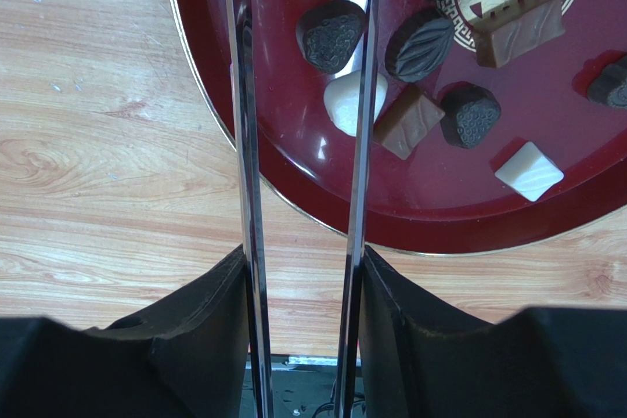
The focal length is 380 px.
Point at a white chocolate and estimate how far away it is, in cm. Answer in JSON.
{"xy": [529, 173], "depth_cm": 21.4}
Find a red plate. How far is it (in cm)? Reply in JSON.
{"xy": [446, 211], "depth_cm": 24.7}
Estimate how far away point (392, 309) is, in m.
0.080
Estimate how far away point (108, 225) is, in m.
0.240
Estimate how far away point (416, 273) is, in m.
0.280
